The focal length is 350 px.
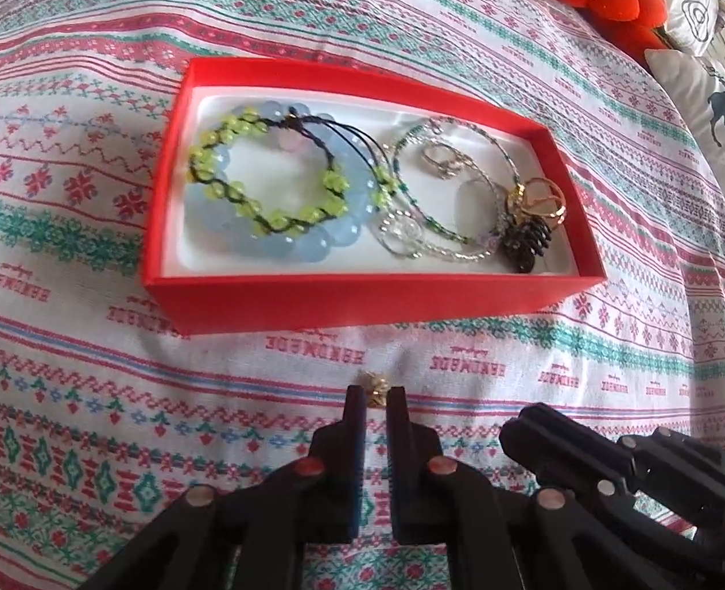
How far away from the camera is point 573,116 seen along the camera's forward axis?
281mm

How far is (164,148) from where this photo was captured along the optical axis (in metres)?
0.086

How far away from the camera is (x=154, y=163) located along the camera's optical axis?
134mm

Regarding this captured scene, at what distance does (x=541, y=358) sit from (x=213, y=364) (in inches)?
6.31

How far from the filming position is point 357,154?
127 millimetres

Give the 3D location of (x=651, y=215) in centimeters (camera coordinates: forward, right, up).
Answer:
(28.7, 31.8, 9.2)

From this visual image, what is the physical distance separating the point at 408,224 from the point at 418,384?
6.8 cm

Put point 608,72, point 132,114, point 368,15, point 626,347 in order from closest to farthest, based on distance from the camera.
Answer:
point 132,114, point 368,15, point 626,347, point 608,72

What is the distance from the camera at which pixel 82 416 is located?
0.315ft

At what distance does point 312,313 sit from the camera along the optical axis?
118 mm

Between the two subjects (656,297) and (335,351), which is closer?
(335,351)

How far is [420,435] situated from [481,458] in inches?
3.25

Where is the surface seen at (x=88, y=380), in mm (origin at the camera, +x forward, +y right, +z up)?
(101, -104, -31)

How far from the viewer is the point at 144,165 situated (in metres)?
0.132

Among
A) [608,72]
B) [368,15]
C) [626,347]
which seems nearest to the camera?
[368,15]

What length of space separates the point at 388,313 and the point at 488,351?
0.059m

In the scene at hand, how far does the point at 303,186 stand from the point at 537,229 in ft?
0.312

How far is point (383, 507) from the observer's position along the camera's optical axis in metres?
0.128

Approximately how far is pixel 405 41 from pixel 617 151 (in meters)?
0.275

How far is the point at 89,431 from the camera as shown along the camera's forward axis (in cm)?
9.6

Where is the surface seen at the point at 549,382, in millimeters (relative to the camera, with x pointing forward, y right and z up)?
(173, 104, -48)

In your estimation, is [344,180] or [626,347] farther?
[626,347]
